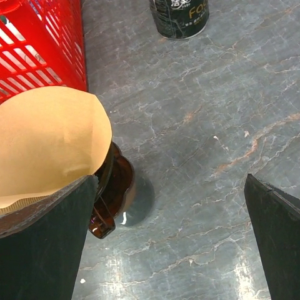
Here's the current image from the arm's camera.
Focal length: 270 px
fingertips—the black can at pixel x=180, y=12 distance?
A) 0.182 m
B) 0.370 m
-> B)
